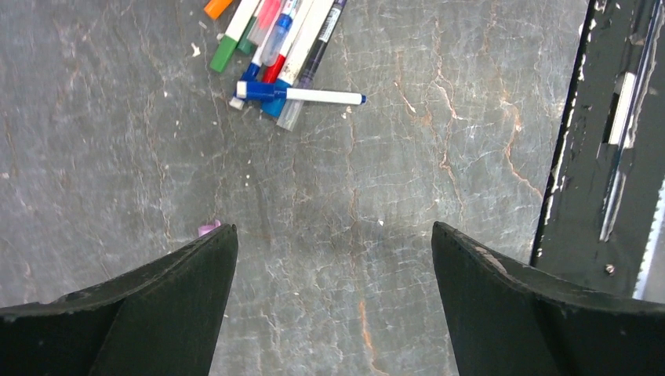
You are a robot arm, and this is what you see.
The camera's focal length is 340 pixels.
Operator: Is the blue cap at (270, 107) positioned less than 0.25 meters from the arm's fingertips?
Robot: Yes
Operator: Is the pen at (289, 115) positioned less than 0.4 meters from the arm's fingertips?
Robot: Yes
